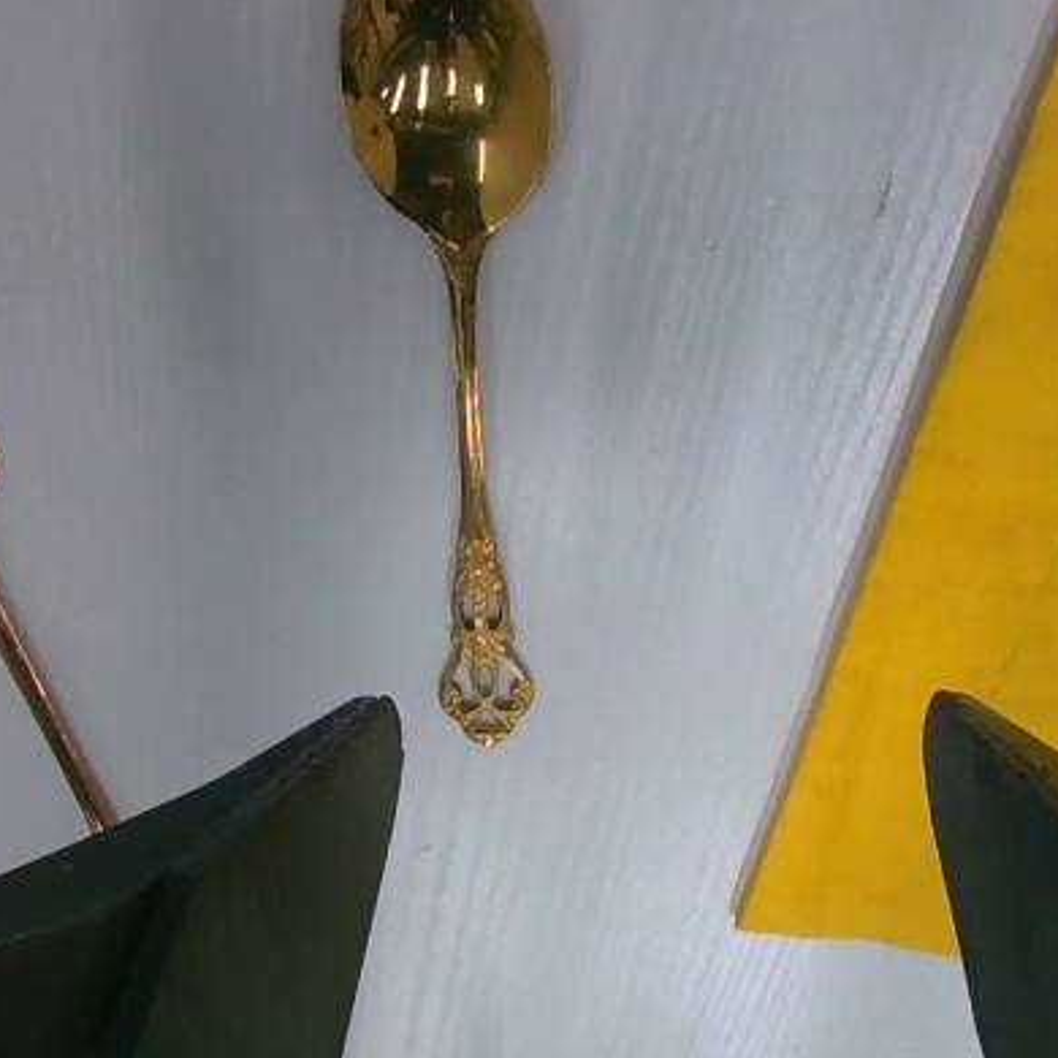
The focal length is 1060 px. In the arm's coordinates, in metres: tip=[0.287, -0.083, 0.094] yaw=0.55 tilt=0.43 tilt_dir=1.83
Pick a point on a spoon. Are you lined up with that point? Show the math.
Spoon: at (448, 80)
Spot straight below the gripper: (612, 509)
Offset right in the image ≈ -0.025 m
Offset up in the image ≈ 0.081 m
Image right, in the arm's axes = (cos(yaw), sin(yaw)) = (cos(0.55), sin(0.55)) = (0.853, 0.523)
Image up, in the arm's axes = (-sin(yaw), cos(yaw)) = (-0.523, 0.853)
Move = offset right * image right + offset up * image up = -0.025 * (0.853, 0.523) + 0.081 * (-0.523, 0.853) = (-0.064, 0.056) m
Goal = tip + move = (0.287, -0.083) + (-0.064, 0.056) = (0.223, -0.027) m
Distance to move = sqrt((-0.064)^2 + 0.056^2) = 0.085 m
Lined up (within 0.02 m)? 0.085 >= 0.02, so no
